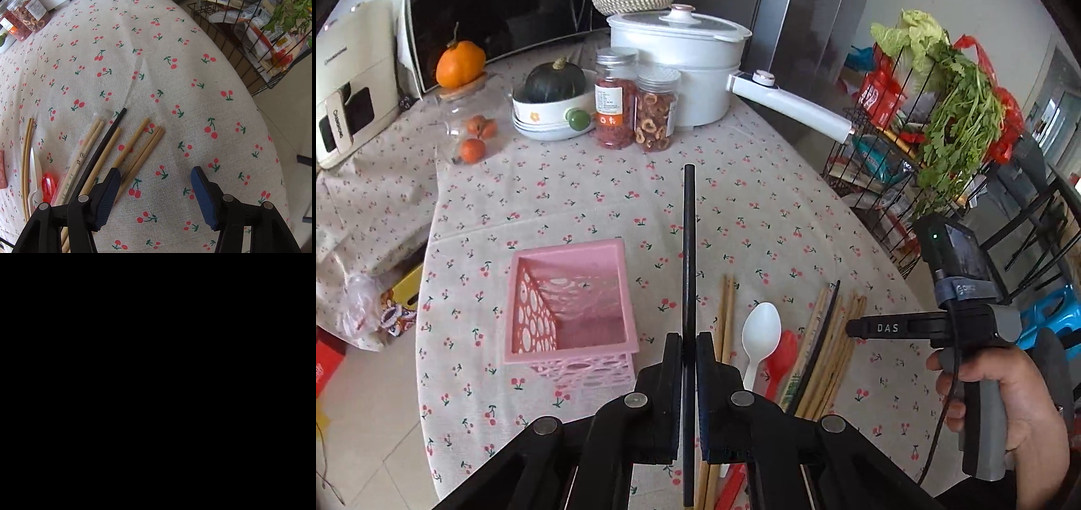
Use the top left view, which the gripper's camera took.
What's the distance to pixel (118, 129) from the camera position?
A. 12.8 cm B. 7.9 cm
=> A. 12.8 cm
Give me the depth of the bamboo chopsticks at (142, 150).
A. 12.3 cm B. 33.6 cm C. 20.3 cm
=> A. 12.3 cm
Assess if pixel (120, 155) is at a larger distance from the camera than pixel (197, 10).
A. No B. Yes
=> A. No
